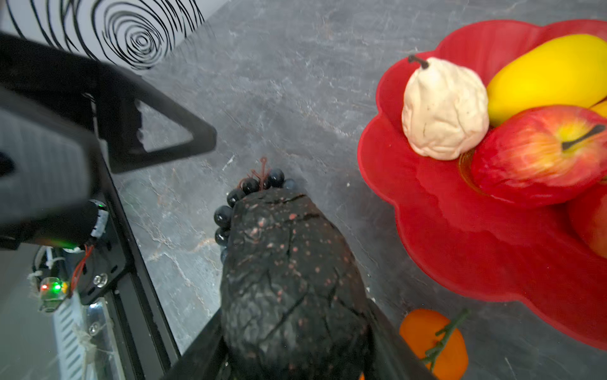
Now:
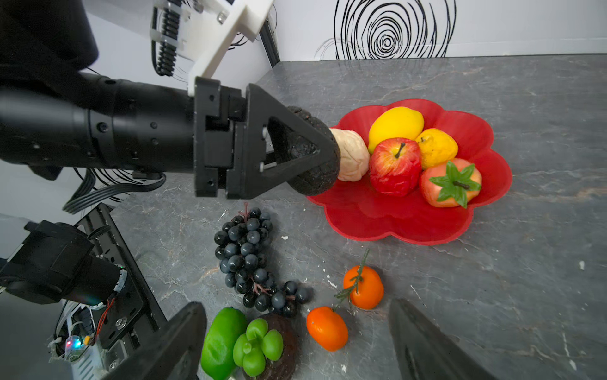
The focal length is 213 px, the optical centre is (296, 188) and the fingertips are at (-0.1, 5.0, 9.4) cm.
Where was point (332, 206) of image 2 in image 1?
[404, 202]
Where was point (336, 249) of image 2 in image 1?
[390, 262]
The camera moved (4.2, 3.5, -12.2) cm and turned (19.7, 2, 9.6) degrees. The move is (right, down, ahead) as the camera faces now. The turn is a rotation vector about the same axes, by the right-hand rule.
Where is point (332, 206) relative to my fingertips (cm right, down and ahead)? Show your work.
In image 1: (404, 202)
Lens distortion: small
Without the rotation = (404, 202) rotated by (-19.7, -2, -9.6) degrees = (409, 260)
Parallax in x = 409 - 332 = 77 px
Pixels from centre = 409 - 296 = 113 px
Depth = (focal length × move right - pixels from centre × move ahead) / parallax = (213 × 4.2 - 113 × (-12.2)) / 77 = (894.6 - (-1378.6)) / 77 = 2273.2 / 77 = 29.5 cm
Right of the camera ≈ 5.0 cm
Down from the camera ≈ 2.3 cm
From the fingertips = (right, down, depth) - fingertips = (5.0, 2.3, 29.5) - (-0.1, 5.0, 9.4) = (5.1, -2.7, 20.1) cm
Between the fingers? no
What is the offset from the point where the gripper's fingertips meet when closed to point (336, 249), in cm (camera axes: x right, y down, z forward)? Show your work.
In image 1: (390, 262)
Lens distortion: small
Without the rotation = (390, 262) rotated by (-19.7, -2, -9.6) degrees = (418, 336)
Parallax in y = 336 - 249 = 87 px
Pixels from centre = 336 - 188 = 148 px
Depth = (focal length × move down - pixels from centre × move ahead) / parallax = (213 × 3.5 - 148 × (-12.2)) / 87 = (745.5 - (-1805.6)) / 87 = 2551.1 / 87 = 29.3 cm
Right of the camera ≈ 5.5 cm
Down from the camera ≈ 7.9 cm
From the fingertips = (right, down, depth) - fingertips = (5.5, 7.9, 29.3) - (-0.1, 5.0, 9.4) = (5.6, 2.9, 19.9) cm
Between the fingers? no
